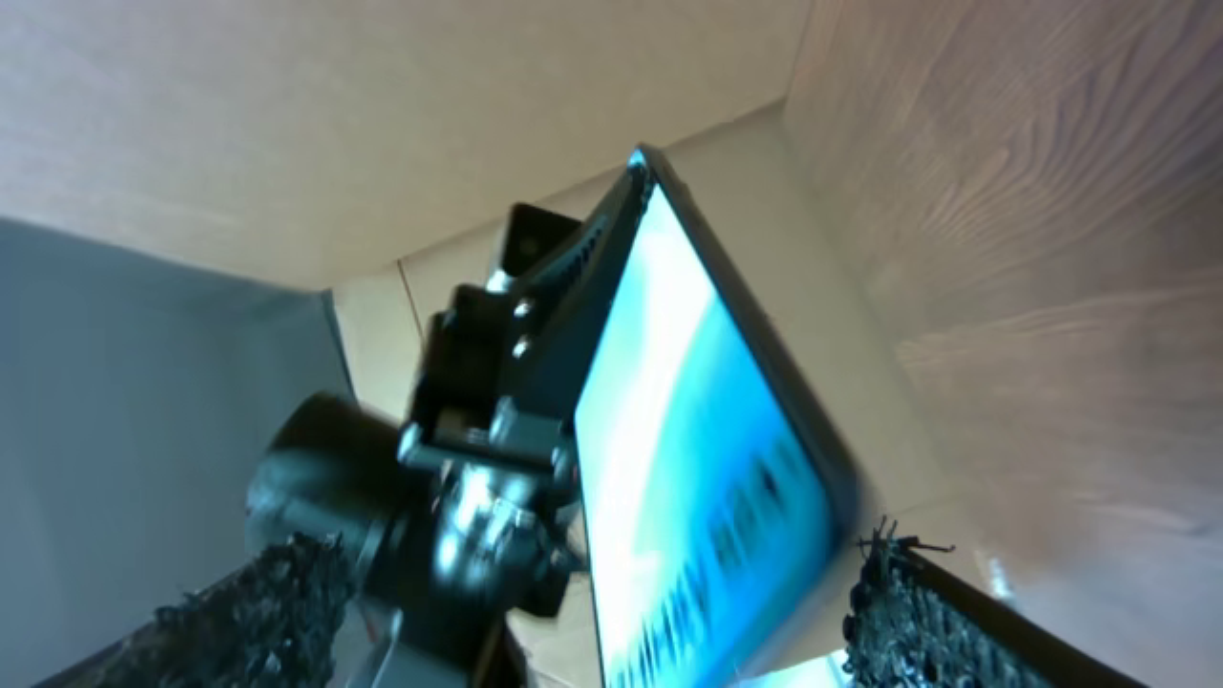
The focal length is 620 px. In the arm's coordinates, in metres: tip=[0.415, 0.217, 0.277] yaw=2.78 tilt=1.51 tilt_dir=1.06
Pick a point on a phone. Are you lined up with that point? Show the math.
Phone: pixel (719, 476)
Where the gripper would land, going straight down: (718, 528)
Offset right in the picture ≈ -0.004 m
Offset up in the picture ≈ -0.007 m (as if seen from straight overhead; perspective puts the point's pixel above the landing spot)
Picture right, in the arm's axes = (cos(yaw), sin(yaw)) = (cos(2.78), sin(2.78)) = (-0.935, 0.354)
Picture up, in the arm's axes = (-sin(yaw), cos(yaw)) = (-0.354, -0.935)
Move = offset right · picture right + offset up · picture up = -0.004 · (-0.935, 0.354) + (-0.007) · (-0.354, -0.935) = (0.006, 0.005) m
New position = tip + move = (0.415, 0.217) + (0.006, 0.005) = (0.421, 0.222) m
Distance to move = √(0.006² + 0.005²) = 0.008 m
Lined up (within 0.02 m)? 0.008 < 0.02, so yes
